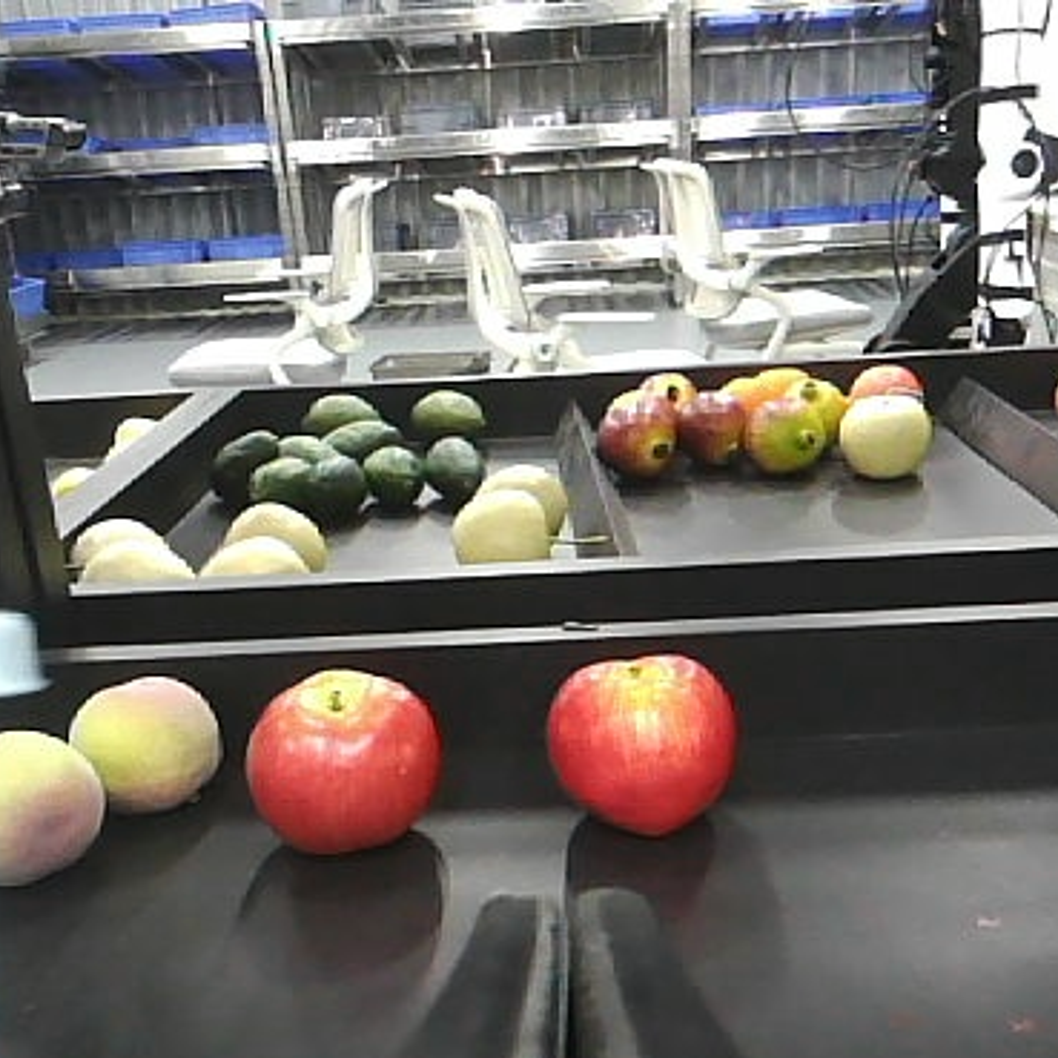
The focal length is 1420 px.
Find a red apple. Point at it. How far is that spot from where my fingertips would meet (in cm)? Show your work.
Where the fingertips would meet: pixel (562, 1000), depth ≈ 12.0 cm
Red apple: pixel (342, 766), depth ≈ 69.7 cm
Ahead = object depth - fingertip depth = 69.7 - 12.0 = 57.7 cm
Right of the fingertips ≈ -10.7 cm
Down from the fingertips ≈ 2.9 cm
Distance = sqrt(ahead^2 + right^2 + down^2) = sqrt(57.7^2 + (-10.7)^2 + 2.9^2) = 58.8 cm
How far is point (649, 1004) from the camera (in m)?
0.096
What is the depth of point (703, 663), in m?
0.820
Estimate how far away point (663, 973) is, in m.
0.100
